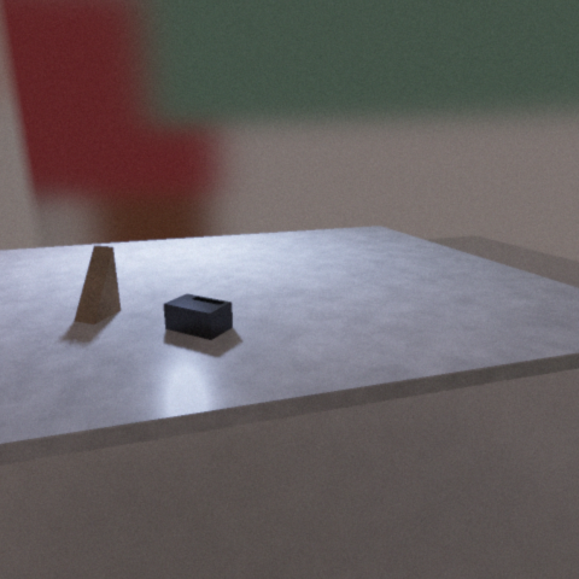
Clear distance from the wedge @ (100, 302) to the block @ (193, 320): 146 mm
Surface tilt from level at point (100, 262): 59 degrees
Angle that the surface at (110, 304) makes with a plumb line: 0 degrees
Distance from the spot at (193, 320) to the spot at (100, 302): 216 mm
